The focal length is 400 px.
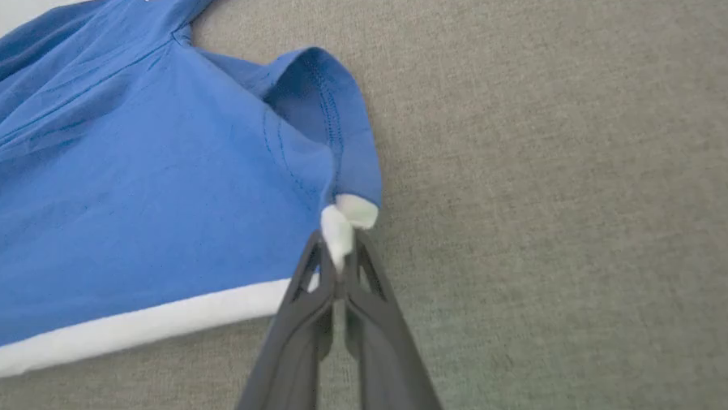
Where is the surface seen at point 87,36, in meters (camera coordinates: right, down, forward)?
(-0.194, -0.118, 0.261)

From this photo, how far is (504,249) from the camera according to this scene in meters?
0.149

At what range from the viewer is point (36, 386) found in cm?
17.2

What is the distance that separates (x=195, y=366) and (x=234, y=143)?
0.095 metres

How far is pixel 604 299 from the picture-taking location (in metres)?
0.135

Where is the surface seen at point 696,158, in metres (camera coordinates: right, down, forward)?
(0.118, -0.017, 0.146)

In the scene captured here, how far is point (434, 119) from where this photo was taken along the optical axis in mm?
178

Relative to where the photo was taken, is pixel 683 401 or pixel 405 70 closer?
pixel 683 401

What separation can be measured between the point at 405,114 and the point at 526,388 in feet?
0.383

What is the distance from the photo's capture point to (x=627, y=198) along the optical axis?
14.6 cm

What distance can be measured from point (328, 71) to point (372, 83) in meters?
0.024

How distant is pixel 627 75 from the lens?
0.165 m

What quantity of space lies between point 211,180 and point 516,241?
0.130 m

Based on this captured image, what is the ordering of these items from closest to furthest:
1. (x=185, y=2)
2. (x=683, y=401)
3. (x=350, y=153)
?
(x=683, y=401) < (x=350, y=153) < (x=185, y=2)

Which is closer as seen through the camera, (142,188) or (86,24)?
(142,188)

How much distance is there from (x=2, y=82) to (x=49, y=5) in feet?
0.931

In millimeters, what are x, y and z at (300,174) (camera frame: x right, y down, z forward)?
(-24, -11, 148)

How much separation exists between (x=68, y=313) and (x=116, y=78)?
13.5 cm

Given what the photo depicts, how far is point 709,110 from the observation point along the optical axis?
0.499 ft

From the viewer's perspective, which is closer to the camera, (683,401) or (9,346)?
(683,401)

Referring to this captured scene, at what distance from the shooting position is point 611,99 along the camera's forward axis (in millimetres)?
163

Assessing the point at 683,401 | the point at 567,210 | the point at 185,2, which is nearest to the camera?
the point at 683,401

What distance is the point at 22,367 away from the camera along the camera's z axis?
0.171 m
